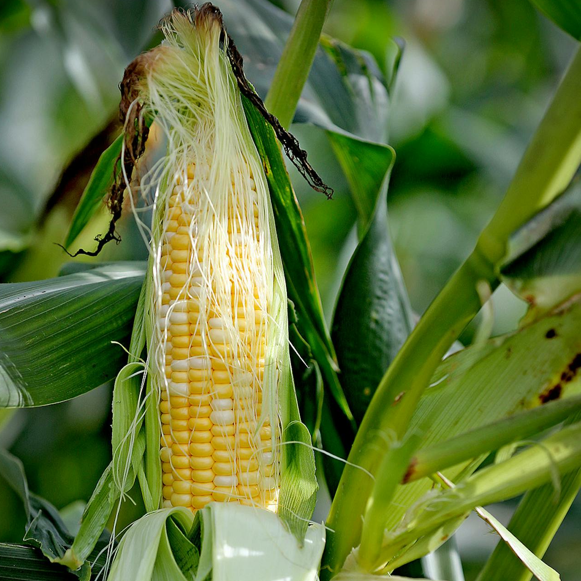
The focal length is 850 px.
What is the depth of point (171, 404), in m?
0.347
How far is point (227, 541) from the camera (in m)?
0.299
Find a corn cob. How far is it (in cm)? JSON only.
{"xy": [209, 280], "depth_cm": 34.4}
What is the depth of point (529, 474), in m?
0.277
